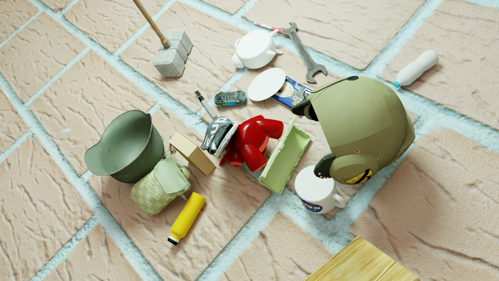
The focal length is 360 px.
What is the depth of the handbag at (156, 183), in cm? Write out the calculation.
Edge pixels: (139, 208), (185, 166)
Actual size ≈ 17.6 cm
Apparent size = √((185 - 139)² + (208 - 166)²) = 62 px
Distance = focal length · actual size / apparent size = 360 · 17.6 / 62 = 102.2 cm
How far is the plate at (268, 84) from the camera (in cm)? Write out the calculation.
Edge pixels: (248, 97), (284, 70)
Actual size ≈ 13.9 cm
Apparent size = √((284 - 248)² + (97 - 70)²) = 45 px
Distance = focal length · actual size / apparent size = 360 · 13.9 / 45 = 111.2 cm
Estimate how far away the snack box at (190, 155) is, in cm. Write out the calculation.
Edge pixels: (170, 138), (213, 170)
Actual size ≈ 15.1 cm
Apparent size = √((213 - 170)² + (170 - 138)²) = 54 px
Distance = focal length · actual size / apparent size = 360 · 15.1 / 54 = 100.7 cm
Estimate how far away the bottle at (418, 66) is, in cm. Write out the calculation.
Edge pixels: (394, 86), (435, 53)
Actual size ≈ 14.4 cm
Apparent size = √((435 - 394)² + (86 - 53)²) = 53 px
Distance = focal length · actual size / apparent size = 360 · 14.4 / 53 = 97.8 cm
